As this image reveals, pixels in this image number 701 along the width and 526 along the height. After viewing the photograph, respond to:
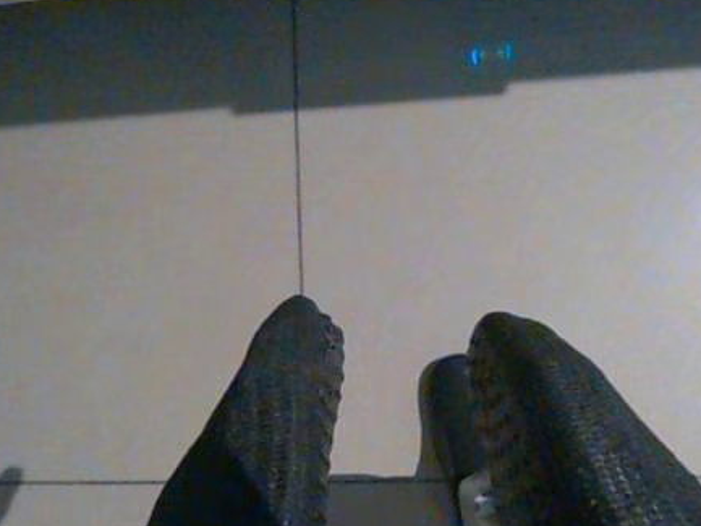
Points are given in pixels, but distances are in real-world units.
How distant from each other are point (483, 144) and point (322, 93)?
17.2 cm

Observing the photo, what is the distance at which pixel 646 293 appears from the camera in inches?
24.35

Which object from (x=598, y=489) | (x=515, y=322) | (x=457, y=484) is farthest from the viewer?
(x=457, y=484)

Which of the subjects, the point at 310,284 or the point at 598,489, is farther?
the point at 310,284

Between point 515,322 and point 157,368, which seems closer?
point 515,322

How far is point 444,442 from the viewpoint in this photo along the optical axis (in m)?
0.585

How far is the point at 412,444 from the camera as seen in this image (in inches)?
24.84

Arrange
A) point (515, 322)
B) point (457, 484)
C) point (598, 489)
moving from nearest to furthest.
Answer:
1. point (598, 489)
2. point (515, 322)
3. point (457, 484)

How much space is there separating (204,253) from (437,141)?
0.868 ft

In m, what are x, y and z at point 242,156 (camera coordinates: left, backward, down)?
(0.114, -0.684, -0.110)

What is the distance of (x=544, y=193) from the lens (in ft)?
2.092

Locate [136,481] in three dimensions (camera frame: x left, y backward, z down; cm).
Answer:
(21.9, -65.4, 22.4)

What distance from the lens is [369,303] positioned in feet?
2.126

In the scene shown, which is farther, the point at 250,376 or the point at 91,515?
the point at 91,515

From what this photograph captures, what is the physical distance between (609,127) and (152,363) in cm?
51.7

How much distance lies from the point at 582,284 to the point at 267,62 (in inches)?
15.36

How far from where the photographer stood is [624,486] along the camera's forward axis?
6.2cm

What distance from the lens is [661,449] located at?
6.8cm

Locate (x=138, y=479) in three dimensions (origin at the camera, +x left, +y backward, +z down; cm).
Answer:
(21.8, -65.5, 22.3)

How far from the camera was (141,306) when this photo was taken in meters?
0.683

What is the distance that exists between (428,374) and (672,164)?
0.311m

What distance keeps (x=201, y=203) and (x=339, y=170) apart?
0.490ft

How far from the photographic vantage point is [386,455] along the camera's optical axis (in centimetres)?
63.3
